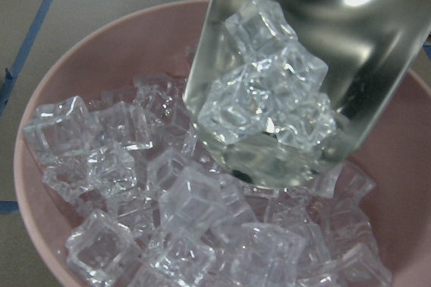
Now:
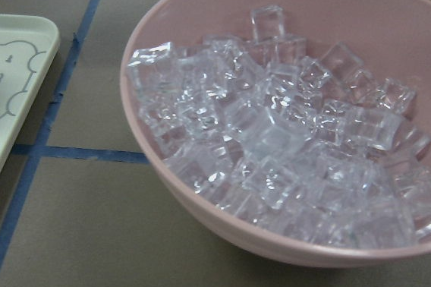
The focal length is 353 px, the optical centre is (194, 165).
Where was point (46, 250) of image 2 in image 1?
out of view
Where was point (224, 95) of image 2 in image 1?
[149, 146]
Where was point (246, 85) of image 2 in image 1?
[178, 131]
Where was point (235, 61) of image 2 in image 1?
[165, 106]
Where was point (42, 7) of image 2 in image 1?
out of view
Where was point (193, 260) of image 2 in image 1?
out of view
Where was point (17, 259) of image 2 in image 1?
out of view
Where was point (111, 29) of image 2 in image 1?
[48, 62]
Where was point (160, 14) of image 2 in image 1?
[75, 59]
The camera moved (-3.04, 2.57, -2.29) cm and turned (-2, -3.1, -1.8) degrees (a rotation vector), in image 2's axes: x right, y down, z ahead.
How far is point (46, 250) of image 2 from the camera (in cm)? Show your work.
Match in image 1: out of view, so can't triangulate
Depth by eye: about 22.9 cm
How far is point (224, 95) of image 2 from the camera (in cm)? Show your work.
Match in image 1: (149, 146)
Lens distortion: small
Without the rotation = (149, 146) rotated by (2, 3.1, 1.8) degrees = (169, 133)
Parallax in x = 169 - 224 = -55 px
Pixels from centre = 169 - 194 = -25 px
Depth = (focal length * move right - pixels from centre * move ahead) / parallax = (353 * (-3.04) - (-25) * (-2.29)) / (-55) = (-1073.12 - 57.25) / (-55) = -1130.37 / (-55) = 20.6 cm
